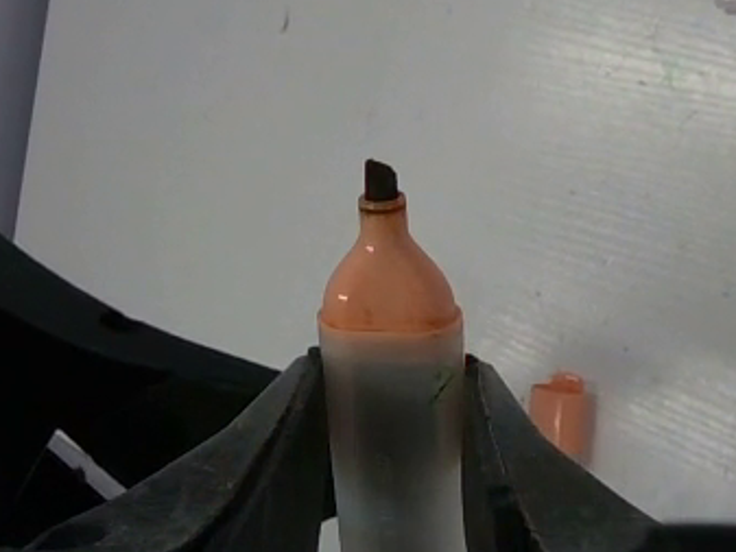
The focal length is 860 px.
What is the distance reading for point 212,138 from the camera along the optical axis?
514 millimetres

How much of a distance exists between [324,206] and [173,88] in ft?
0.458

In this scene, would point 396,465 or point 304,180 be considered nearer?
point 396,465

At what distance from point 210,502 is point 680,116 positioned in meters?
0.312

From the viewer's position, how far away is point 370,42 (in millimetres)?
442

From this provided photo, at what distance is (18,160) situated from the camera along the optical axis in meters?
0.654

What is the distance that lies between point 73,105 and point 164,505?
554 millimetres

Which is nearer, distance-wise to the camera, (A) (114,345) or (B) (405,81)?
(A) (114,345)

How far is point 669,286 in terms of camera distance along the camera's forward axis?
13.91 inches

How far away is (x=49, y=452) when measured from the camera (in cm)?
19.7

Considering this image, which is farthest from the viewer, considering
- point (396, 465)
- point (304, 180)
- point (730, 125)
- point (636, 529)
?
point (304, 180)

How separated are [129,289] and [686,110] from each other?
0.367m

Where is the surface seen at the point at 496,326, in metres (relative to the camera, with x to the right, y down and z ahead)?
(0.061, 0.024, 0.404)

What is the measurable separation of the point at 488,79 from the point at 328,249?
0.127 meters

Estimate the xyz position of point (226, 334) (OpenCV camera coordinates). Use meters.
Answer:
(-0.083, 0.035, 0.514)

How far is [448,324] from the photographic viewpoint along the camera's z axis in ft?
0.445

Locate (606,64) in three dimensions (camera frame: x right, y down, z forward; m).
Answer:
(0.103, -0.092, 0.367)

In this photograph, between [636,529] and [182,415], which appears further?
[182,415]

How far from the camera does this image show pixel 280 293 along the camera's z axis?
48.5 centimetres

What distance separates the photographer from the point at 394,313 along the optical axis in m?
0.132

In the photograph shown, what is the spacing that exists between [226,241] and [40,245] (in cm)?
18.5

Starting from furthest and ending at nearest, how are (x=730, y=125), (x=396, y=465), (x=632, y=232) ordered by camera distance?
(x=632, y=232)
(x=730, y=125)
(x=396, y=465)

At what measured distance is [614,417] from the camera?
37.0cm
